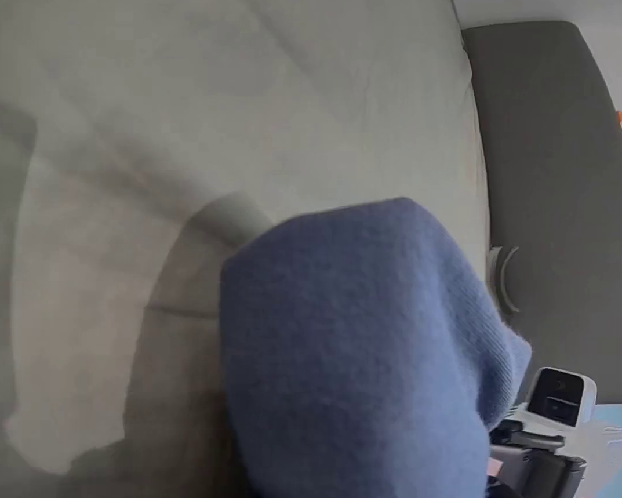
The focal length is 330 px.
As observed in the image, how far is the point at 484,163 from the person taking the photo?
0.907 m

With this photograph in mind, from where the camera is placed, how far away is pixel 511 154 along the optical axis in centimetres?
86.9

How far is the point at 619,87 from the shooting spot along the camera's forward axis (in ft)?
2.507

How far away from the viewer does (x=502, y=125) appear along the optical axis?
2.995 ft

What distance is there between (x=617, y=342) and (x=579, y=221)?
0.353 meters

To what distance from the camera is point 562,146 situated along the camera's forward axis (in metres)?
0.786

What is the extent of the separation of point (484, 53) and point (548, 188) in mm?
648

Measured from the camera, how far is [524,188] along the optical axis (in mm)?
817

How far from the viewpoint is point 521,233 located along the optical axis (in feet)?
2.584

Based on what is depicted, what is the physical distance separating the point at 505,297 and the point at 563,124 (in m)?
0.640

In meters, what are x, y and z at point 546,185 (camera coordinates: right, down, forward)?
(0.655, -0.220, 0.783)

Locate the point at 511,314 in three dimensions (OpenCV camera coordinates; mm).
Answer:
(511, 155, 725)

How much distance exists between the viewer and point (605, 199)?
2.207 feet

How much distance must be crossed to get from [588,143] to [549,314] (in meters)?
0.565

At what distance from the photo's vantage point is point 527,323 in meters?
0.709

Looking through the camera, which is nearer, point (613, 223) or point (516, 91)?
point (613, 223)

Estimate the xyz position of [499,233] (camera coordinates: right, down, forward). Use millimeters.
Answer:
(520, -61, 823)

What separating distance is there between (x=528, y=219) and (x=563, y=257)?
14.8 centimetres

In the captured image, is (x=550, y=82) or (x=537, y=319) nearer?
(x=537, y=319)

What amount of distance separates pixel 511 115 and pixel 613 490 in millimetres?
4868

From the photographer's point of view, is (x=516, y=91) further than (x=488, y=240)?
Yes
